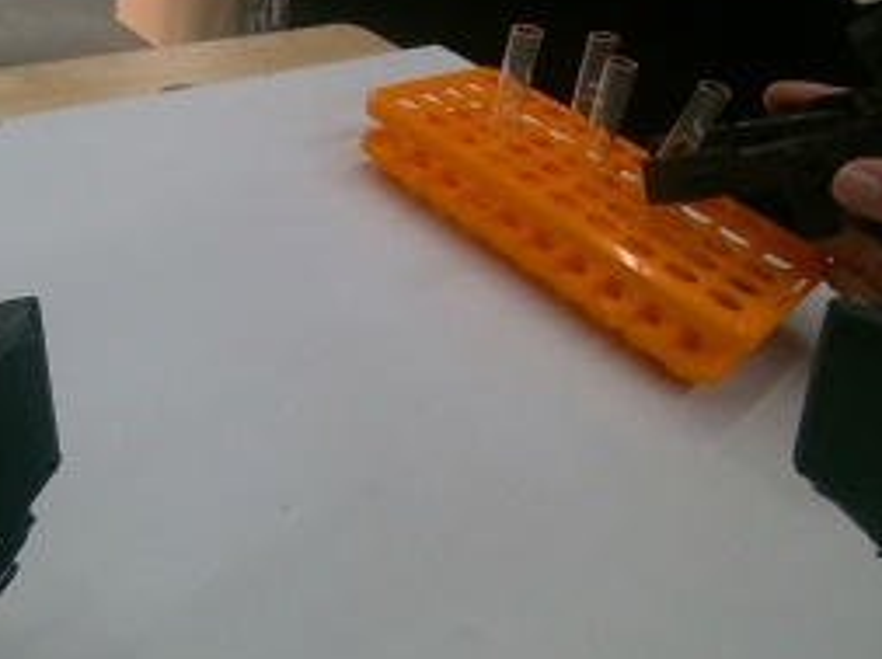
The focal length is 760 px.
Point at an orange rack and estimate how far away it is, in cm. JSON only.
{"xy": [692, 277], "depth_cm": 35.4}
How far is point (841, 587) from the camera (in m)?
0.29
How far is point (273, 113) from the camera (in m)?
0.50
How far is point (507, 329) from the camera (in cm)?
36.9
